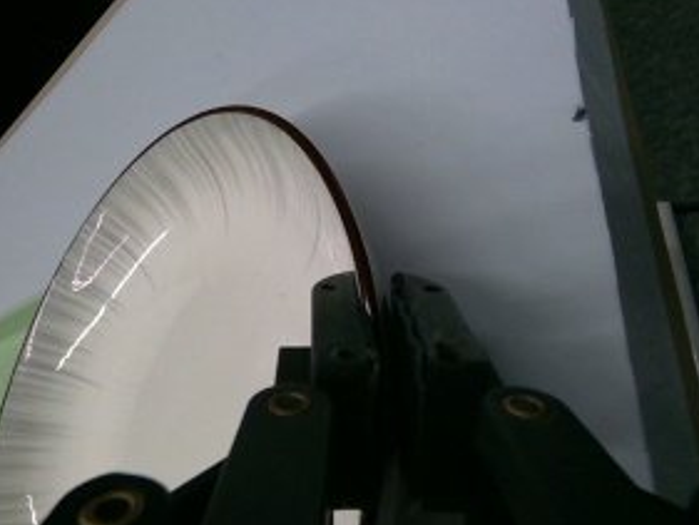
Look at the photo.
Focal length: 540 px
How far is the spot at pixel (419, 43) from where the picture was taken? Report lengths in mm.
153 millimeters from the camera.

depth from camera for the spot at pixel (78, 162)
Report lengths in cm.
About 32.9 centimeters from the camera.

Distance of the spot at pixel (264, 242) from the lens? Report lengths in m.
0.159 meters from the camera.

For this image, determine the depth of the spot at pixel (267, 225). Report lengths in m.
Roughly 0.158 meters.

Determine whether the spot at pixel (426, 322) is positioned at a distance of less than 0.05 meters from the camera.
No

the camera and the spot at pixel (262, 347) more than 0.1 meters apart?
Yes

